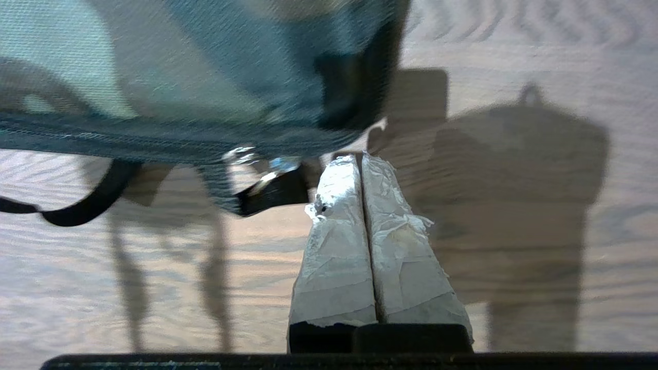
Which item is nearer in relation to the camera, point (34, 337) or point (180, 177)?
point (180, 177)

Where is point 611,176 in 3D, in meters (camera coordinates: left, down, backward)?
(-0.248, -0.009, -0.287)

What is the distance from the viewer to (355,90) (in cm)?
11.2

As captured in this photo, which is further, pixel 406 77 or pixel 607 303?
pixel 607 303

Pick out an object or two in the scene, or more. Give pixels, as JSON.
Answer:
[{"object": "shiny zipper pulls", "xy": [256, 164]}]

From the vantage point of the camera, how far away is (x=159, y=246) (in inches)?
12.82

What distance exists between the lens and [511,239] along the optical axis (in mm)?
309

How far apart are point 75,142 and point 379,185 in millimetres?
118

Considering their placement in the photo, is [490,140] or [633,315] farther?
[633,315]

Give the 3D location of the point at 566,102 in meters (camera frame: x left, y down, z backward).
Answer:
(-0.195, -0.070, -0.270)

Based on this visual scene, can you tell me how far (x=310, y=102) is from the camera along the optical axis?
0.118 m

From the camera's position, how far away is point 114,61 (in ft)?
0.375

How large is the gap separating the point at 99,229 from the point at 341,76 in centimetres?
32.1

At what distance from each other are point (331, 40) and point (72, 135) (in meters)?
0.104

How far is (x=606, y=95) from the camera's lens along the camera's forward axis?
0.267 metres

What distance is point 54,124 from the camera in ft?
0.407

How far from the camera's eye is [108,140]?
0.413ft

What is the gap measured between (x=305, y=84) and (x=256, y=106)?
0.065ft
